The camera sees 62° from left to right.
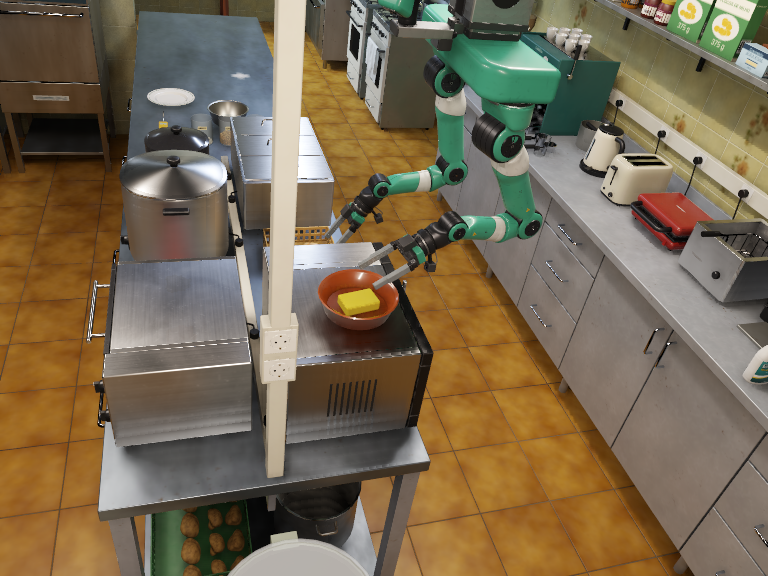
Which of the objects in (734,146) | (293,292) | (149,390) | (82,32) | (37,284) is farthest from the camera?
(82,32)

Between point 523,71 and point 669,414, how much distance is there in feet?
5.127

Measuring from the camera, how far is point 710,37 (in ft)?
8.216

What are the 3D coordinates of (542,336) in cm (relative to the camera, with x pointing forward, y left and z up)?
(319.8, -79.5, -24.3)

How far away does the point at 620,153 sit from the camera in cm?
298.8

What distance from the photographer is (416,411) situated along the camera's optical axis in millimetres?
1679

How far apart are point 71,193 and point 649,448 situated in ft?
11.906

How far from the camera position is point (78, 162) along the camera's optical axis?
14.387 ft

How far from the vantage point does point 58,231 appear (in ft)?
12.219

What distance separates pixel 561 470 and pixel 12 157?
4.011 m

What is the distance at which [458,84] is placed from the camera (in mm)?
1784

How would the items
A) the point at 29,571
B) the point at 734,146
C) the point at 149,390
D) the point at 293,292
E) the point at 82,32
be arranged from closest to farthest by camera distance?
the point at 149,390 < the point at 293,292 < the point at 29,571 < the point at 734,146 < the point at 82,32

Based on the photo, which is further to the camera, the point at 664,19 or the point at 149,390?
the point at 664,19

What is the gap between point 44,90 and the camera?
3900mm

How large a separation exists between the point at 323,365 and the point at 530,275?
201.7 centimetres

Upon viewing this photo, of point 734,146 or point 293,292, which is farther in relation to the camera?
point 734,146

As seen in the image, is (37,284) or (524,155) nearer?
(524,155)

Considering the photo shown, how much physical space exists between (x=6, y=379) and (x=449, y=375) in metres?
2.024

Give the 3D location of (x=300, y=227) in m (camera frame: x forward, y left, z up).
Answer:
(2.329, 0.305, 0.221)

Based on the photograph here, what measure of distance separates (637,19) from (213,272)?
2.273 m

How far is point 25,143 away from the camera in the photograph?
4.218 metres

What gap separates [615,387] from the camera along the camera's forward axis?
8.730ft

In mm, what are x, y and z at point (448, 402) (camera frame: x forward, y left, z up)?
(3031, -307, -544)
